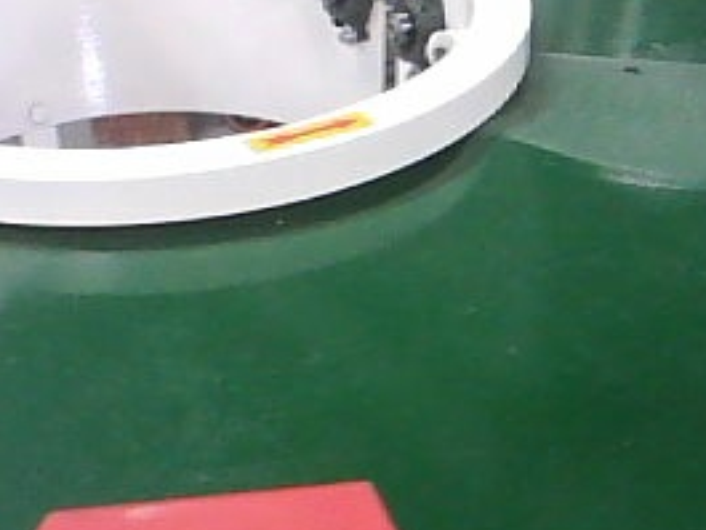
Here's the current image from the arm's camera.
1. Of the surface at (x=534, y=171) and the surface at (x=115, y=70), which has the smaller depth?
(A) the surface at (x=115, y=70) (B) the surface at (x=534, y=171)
B
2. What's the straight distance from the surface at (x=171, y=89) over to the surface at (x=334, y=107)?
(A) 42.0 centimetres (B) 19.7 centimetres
B
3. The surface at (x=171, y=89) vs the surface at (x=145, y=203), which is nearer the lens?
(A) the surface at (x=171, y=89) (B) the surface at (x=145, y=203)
B
